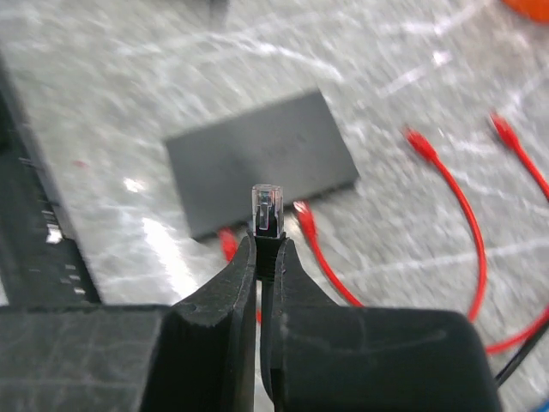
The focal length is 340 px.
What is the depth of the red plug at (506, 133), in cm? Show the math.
Actual size ≈ 4.5 cm
Opposite edges: (493, 113), (516, 149)
Size in the image = √((516 - 493)² + (149 - 113)²) = 43 px
Depth = focal length × actual size / size in the image = 340 × 4.5 / 43 = 35.6 cm
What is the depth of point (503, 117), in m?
0.343
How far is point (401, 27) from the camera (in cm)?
37.7
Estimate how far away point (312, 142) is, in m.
0.312
